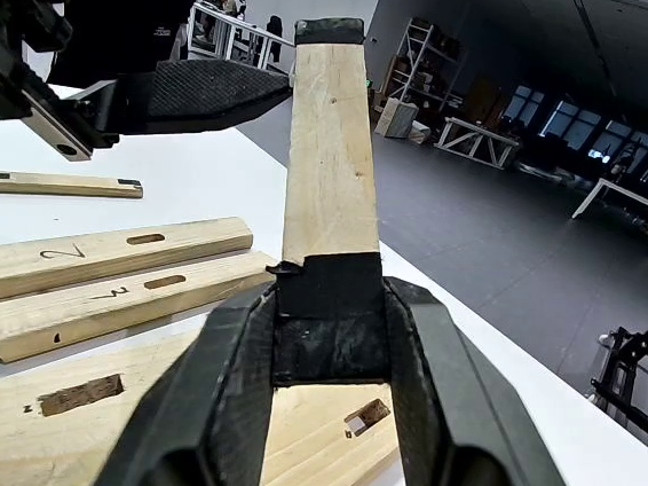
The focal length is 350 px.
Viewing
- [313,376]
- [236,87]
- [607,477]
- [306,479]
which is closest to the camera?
[313,376]

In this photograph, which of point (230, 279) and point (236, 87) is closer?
point (236, 87)

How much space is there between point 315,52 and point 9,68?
0.10m

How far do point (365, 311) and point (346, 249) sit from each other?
0.02 meters

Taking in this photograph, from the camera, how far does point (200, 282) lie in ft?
0.95

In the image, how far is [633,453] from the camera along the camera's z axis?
312mm

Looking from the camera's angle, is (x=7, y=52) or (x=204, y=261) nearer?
(x=7, y=52)

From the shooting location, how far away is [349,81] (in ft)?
0.46

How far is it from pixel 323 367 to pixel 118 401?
158mm

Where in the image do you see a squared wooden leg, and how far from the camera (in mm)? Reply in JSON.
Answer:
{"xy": [331, 149], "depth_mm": 126}

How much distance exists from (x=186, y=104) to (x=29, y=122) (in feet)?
0.16

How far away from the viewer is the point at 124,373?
0.651 feet

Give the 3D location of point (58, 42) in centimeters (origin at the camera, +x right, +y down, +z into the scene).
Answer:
(-9.2, -6.9, 12.4)

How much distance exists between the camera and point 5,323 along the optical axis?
0.20 metres

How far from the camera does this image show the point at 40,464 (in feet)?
0.48

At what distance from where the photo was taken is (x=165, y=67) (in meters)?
0.14

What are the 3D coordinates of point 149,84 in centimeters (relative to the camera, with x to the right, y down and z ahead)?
(-6.7, -6.0, 13.7)

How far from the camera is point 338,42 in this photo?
0.15 meters
